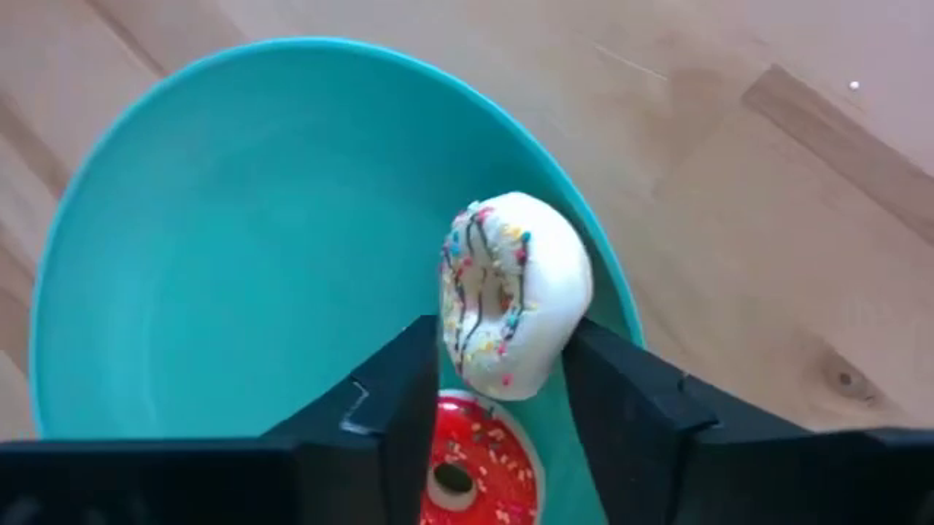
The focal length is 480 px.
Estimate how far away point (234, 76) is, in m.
0.15
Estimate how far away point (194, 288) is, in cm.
16.8
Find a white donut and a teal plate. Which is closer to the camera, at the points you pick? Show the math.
White donut: pixel (517, 279), depth ≈ 9.2 cm
Teal plate: pixel (270, 188), depth ≈ 15.8 cm
Depths: 9.2 < 15.8
Closer to the camera: white donut
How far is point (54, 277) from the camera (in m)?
0.16
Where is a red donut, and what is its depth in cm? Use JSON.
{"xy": [485, 465], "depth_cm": 12.3}
